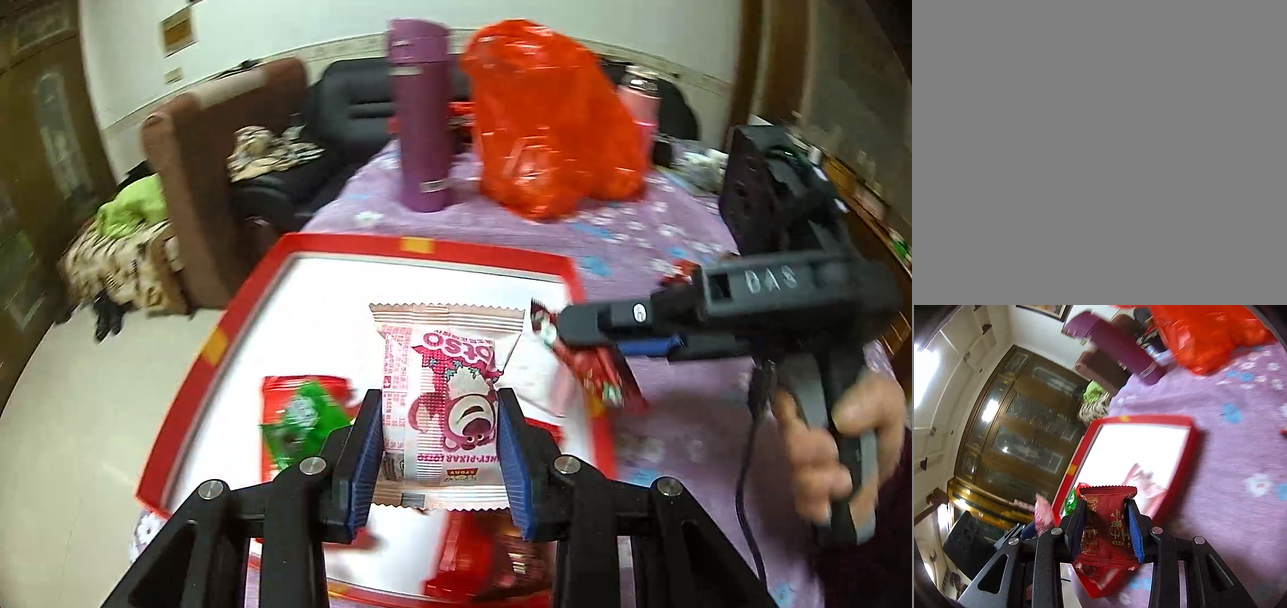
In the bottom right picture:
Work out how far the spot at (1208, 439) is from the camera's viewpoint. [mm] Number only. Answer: 128
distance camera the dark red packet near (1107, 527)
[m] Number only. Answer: 0.100
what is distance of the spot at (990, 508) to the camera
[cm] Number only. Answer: 244.2
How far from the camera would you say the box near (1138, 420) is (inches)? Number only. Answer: 8.6
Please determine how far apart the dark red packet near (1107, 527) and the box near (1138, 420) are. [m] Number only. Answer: 0.170
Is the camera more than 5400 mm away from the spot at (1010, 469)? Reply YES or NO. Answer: NO
